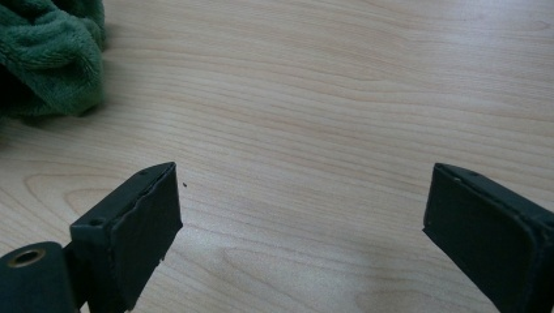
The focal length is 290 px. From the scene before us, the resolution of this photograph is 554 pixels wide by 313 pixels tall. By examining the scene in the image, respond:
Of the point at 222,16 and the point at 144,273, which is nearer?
the point at 144,273

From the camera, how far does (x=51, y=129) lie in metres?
0.170

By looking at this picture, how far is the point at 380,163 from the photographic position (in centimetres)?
14.6

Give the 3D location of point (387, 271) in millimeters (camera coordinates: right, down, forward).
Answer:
(46, 48, 117)

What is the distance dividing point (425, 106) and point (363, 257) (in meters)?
0.099

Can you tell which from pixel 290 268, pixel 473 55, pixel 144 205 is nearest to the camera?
pixel 144 205

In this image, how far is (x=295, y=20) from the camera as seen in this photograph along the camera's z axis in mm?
221

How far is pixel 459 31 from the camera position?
8.02 inches

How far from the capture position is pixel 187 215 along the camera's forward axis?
0.135 meters

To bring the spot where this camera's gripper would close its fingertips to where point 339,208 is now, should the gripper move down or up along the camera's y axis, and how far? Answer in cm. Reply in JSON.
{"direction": "down", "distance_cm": 1.8}

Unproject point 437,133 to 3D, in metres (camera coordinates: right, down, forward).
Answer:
(0.088, -0.012, 0.155)

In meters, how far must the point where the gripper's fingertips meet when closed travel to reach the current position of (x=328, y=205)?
0.032

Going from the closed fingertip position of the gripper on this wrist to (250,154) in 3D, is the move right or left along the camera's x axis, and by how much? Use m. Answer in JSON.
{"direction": "left", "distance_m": 0.023}

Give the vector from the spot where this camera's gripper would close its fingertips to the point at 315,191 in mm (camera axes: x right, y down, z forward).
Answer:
(10, 11, 27)

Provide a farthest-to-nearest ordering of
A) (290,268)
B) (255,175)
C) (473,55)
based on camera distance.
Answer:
(473,55)
(255,175)
(290,268)

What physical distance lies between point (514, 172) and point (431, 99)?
57 mm

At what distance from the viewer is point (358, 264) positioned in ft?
0.393

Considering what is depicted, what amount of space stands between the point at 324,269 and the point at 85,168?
135mm

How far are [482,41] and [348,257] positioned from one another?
184mm

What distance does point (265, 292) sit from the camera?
0.115 meters

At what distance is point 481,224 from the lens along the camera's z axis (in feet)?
0.227

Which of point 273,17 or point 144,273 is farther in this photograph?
point 273,17

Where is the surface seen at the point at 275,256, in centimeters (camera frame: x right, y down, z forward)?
(-0.1, 4.4, 12.3)

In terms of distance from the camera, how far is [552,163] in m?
0.142

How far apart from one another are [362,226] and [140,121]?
13.8 cm

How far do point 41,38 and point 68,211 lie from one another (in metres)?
0.089

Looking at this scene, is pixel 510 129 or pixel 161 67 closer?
pixel 510 129
